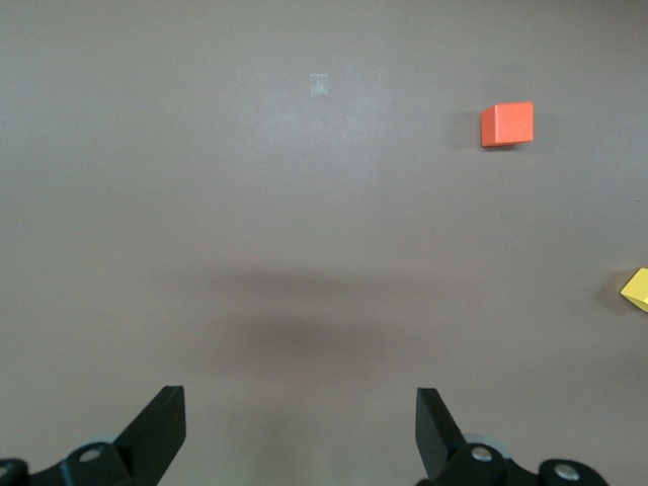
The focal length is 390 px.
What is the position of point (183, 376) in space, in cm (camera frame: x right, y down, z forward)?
(-22.4, 20.1, 61.0)

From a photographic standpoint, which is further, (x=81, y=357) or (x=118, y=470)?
(x=81, y=357)

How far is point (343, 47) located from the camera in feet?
1.744

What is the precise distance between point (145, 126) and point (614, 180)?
673 mm

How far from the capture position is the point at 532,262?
22.81 inches

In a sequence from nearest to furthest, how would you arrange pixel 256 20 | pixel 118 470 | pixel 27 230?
1. pixel 118 470
2. pixel 256 20
3. pixel 27 230

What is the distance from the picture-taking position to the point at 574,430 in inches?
24.54

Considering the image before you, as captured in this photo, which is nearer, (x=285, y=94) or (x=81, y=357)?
(x=285, y=94)

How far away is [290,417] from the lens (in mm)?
621

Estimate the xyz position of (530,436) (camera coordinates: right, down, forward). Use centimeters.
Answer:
(32.6, 30.5, 62.5)

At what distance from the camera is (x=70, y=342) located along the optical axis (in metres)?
0.602

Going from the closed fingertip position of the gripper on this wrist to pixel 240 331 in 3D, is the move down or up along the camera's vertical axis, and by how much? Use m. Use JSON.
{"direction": "down", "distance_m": 0.066}

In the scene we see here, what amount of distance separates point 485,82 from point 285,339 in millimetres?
469

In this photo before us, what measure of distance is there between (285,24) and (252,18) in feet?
0.146

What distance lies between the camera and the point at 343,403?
616mm

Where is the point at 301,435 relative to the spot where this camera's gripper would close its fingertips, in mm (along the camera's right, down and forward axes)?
(-31, 240, 462)

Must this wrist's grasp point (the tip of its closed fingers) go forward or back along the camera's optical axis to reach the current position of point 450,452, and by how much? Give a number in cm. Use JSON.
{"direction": "back", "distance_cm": 5.1}

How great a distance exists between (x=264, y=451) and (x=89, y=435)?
11.16 inches

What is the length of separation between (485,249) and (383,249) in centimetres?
15.1

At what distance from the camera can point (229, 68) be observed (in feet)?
1.760

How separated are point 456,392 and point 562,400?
17.0 cm

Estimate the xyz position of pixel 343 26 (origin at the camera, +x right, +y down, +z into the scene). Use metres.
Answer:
(0.022, -0.298, 0.527)

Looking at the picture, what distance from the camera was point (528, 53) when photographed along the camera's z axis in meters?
0.532

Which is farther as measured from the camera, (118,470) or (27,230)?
(27,230)

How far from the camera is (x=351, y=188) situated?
1.846 ft

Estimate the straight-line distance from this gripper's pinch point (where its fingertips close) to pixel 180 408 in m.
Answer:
0.048

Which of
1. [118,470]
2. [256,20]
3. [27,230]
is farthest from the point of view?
[27,230]
